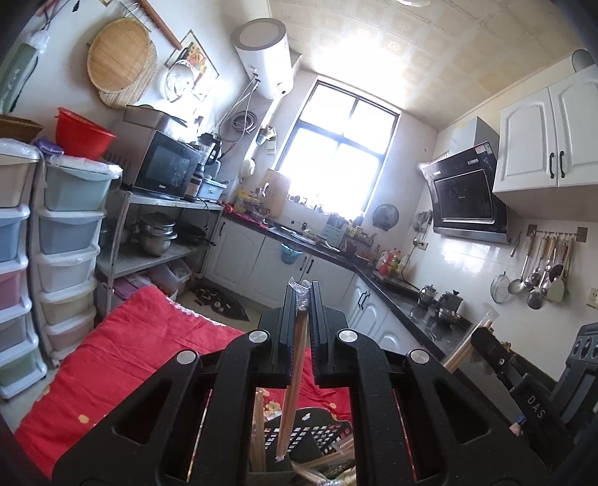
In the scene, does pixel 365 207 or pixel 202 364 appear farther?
pixel 365 207

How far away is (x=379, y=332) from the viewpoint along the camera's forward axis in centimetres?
110.0

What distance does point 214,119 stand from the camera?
171.2 centimetres

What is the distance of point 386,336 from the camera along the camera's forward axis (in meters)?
1.007

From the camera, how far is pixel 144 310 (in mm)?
468

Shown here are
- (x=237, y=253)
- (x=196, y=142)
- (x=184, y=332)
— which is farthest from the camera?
(x=237, y=253)

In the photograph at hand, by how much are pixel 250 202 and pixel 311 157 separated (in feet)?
2.831

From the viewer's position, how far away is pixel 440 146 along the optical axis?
2235 mm

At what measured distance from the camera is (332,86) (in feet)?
7.986

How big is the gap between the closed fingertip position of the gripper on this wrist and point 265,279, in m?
1.874

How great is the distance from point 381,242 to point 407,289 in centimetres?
101.6

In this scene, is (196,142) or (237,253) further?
(237,253)

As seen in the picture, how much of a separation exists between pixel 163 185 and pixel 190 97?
794mm

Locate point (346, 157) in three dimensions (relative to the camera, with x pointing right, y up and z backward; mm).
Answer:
(550, 934, -2506)

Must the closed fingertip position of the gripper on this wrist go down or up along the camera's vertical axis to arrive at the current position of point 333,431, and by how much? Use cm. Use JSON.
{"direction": "down", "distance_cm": 26.9}

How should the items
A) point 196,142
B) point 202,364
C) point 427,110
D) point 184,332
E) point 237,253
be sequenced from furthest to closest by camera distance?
point 427,110, point 237,253, point 196,142, point 184,332, point 202,364

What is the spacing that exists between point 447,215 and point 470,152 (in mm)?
612

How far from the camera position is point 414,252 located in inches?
82.31

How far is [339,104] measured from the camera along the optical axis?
2.488 metres

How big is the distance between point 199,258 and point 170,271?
0.524 metres

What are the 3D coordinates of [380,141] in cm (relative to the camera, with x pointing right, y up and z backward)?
(99.4, 117.1, -249.6)

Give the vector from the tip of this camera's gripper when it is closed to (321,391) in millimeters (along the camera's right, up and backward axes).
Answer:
(55, -337, -338)

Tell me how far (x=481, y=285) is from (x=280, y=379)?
152.9cm

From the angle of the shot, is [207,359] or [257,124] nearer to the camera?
[207,359]

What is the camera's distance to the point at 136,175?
74.6 cm

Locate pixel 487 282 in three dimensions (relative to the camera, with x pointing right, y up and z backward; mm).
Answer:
(1136, -267, -1017)

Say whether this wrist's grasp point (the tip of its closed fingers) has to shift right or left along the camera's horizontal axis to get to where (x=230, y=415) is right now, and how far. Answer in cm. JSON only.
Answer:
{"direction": "left", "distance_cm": 1.7}
